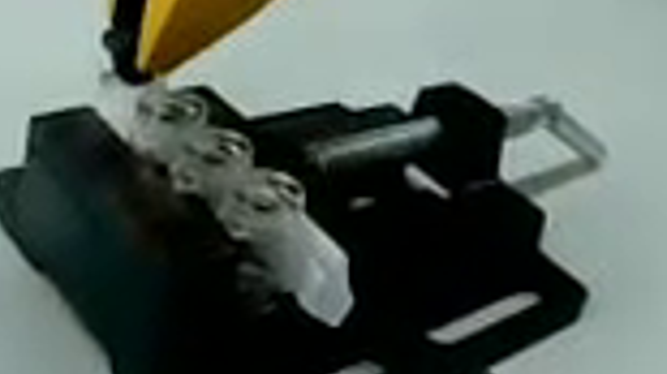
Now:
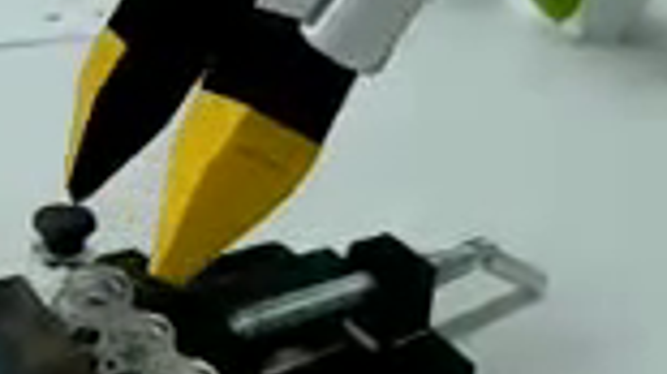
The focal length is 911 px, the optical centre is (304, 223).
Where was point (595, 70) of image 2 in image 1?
out of view
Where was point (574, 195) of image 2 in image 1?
[624, 84]
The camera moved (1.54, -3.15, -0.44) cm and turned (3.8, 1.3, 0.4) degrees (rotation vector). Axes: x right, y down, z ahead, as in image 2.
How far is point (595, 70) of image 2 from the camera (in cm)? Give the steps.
Same point in image 1: out of view, so can't triangulate
Estimated depth ≈ 69.9 cm
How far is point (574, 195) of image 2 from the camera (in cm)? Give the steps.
Same point in image 1: (624, 84)
Lens distortion: too large to triangulate
Estimated depth ≈ 50.0 cm
